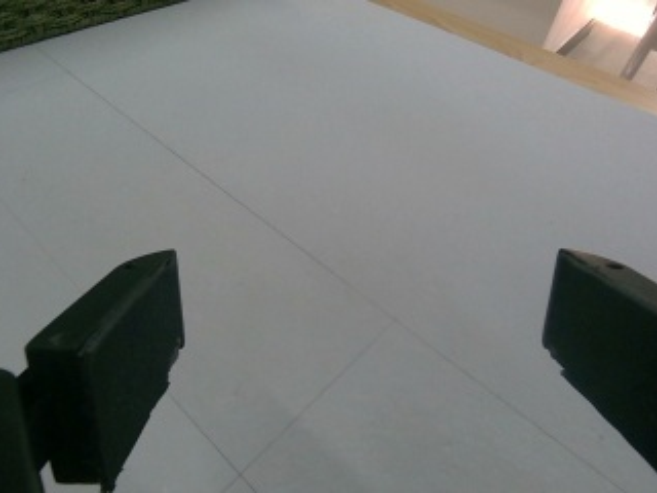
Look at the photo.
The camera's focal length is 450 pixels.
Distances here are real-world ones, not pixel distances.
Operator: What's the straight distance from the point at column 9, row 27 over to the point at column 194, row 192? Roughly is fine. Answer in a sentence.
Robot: Measured point to point, the point at column 9, row 27 and the point at column 194, row 192 are 23 centimeters apart.
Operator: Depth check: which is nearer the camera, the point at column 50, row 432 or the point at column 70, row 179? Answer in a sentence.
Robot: Depth-wise, of the point at column 50, row 432 and the point at column 70, row 179, the nearer is the point at column 50, row 432.
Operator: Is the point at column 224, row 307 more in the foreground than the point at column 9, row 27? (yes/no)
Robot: Yes.
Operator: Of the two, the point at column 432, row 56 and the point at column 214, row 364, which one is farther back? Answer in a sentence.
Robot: Between the point at column 214, row 364 and the point at column 432, row 56, the one that lies farther from the camera is the point at column 432, row 56.
